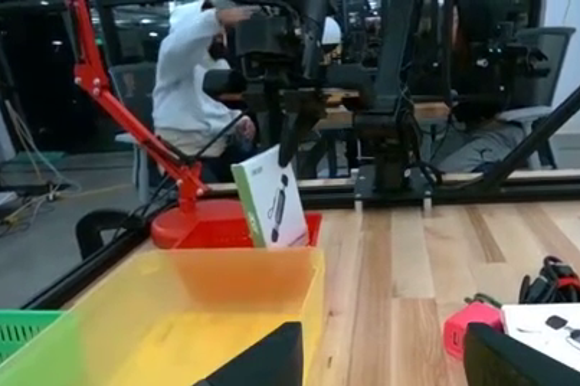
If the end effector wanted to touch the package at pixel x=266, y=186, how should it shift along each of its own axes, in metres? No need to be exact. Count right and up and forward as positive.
(-0.09, -0.03, 0.38)
